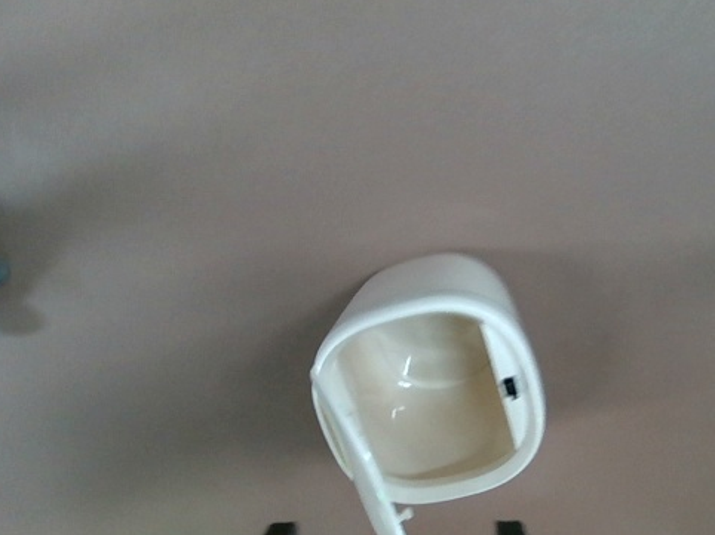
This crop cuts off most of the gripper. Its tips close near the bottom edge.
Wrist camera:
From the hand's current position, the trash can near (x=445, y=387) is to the right.
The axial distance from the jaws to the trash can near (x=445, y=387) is 11 inches.
